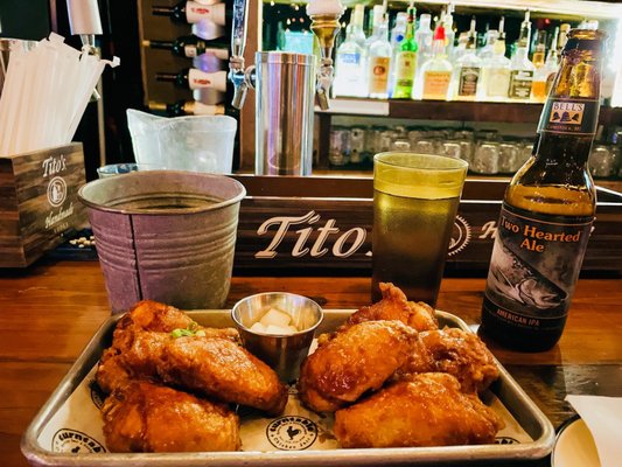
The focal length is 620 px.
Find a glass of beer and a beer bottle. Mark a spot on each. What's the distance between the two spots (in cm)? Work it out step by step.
Glass of beer: at (413, 220), depth ≈ 52.4 cm
Beer bottle: at (549, 209), depth ≈ 47.9 cm
Difference across the image ≈ 9.8 cm
Depth difference = 52.4 - 47.9 = 4.5 cm
Distance = √(difference across the image² + depth difference²) = √(9.8² + 4.5²) = 10.8 cm
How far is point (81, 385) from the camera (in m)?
0.403
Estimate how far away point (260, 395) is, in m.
0.383
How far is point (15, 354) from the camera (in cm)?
47.2
